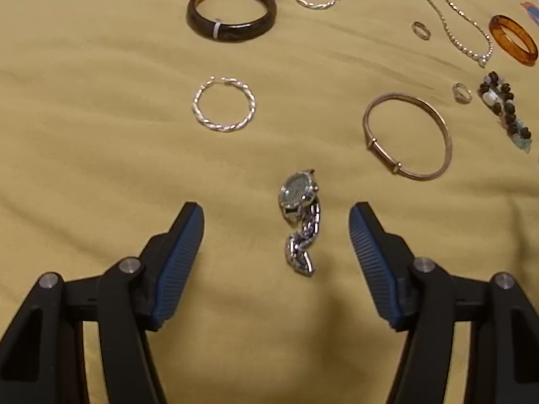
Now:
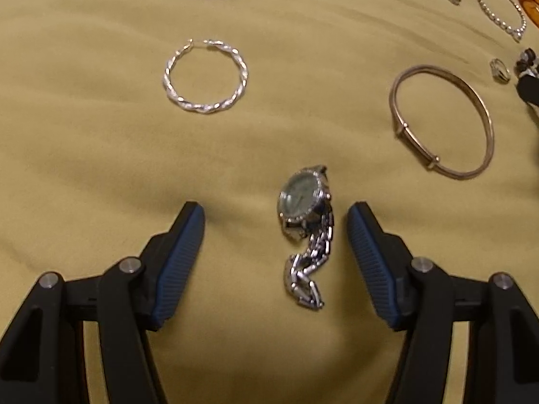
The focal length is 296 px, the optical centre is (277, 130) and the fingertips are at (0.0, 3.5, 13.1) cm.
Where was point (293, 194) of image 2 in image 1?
[290, 189]
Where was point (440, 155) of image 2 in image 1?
[402, 162]
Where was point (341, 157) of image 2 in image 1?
[324, 163]
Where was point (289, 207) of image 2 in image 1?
[287, 198]
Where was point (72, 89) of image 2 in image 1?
[118, 111]
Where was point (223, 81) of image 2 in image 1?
[237, 108]
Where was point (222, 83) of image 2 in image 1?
[236, 110]
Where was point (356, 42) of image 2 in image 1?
[338, 78]
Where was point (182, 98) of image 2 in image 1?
[207, 120]
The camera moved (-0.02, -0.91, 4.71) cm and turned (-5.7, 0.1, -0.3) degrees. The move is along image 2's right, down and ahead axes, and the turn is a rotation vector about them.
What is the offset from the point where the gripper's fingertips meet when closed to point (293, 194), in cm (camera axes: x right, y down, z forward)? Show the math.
Match in image 1: (290, 189)
Lens distortion: small
Without the rotation = (290, 189) rotated by (5.7, -0.1, 0.3) degrees = (289, 159)
Disparity in y = 159 − 194 = -35 px
Pixels from centre = 159 − 130 = 29 px
Depth = (focal length × move down − pixels from centre × move ahead) ÷ disparity = (296 × (-0.91) − 29 × 4.71) ÷ (-35) = (-269.36 − 136.59) ÷ (-35) = -405.95 ÷ (-35) = 11.6 cm
Right of the camera = (x − centre x) × depth ÷ focal length = (293 − 277) × 11.6 ÷ 296 = 0.6 cm
Down from the camera = (y − centre y) × depth ÷ focal length = (194 − 130) × 11.6 ÷ 296 = 2.5 cm
From the fingertips = (right, down, depth) − fingertips = (0.6, 2.5, 11.6) − (0.0, 3.5, 13.1) = (0.6, -1.0, -1.5) cm
Would closing now pinch that exact spot? maybe
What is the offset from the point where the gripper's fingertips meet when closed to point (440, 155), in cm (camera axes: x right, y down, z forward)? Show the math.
Match in image 1: (402, 162)
Lens distortion: too large to triangulate
Depth by eye ≈ 12.6 cm
Right of the camera ≈ 7.8 cm
Down from the camera ≈ 1.2 cm
From the fingertips = (right, down, depth) − fingertips = (7.8, 1.2, 12.6) − (0.0, 3.5, 13.1) = (7.8, -2.3, -0.5) cm
Would closing now pinch that exact spot? no
